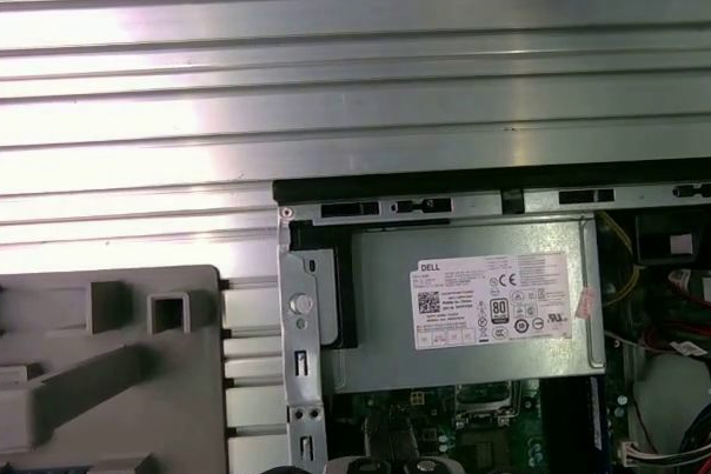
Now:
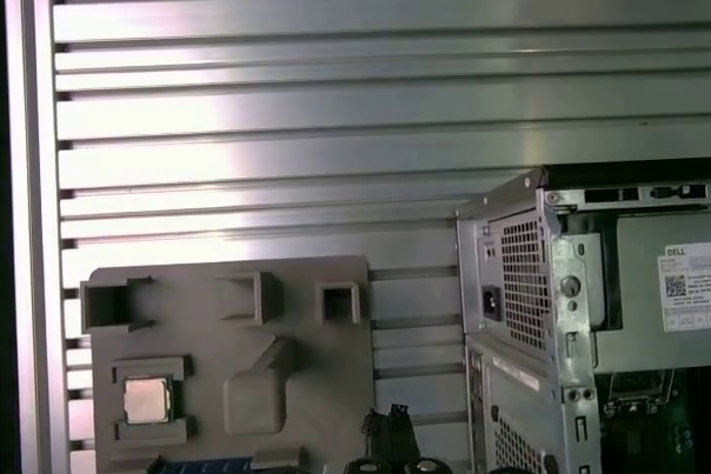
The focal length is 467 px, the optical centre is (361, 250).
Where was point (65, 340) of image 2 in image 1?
out of view
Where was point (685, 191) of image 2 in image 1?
[429, 205]
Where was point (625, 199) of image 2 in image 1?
[366, 213]
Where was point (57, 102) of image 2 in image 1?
out of view
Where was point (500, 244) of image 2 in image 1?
hidden
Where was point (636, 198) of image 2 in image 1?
[376, 212]
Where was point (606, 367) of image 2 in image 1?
[351, 386]
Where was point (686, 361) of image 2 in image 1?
[440, 380]
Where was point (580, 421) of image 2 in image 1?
[306, 441]
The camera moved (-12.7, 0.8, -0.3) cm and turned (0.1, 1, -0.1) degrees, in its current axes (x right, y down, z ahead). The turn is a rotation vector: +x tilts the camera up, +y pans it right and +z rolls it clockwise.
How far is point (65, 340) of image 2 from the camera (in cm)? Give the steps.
Same point in image 1: out of view, so can't triangulate
Estimated depth ≈ 36.7 cm
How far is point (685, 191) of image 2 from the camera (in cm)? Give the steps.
Same point in image 1: (429, 205)
Lens distortion: small
Without the rotation = (429, 205) rotated by (-0.1, -1, 0.1) degrees = (421, 206)
Shift in x = 421 - 685 = -264 px
Pixels from centre = 421 - 361 = 60 px
Depth = (focal length * move right - pixels from centre * move ahead) / shift = (467 * (-12.7) - 60 * (-0.3)) / (-264) = (-5930.9 - (-18)) / (-264) = -5912.9 / (-264) = 22.4 cm
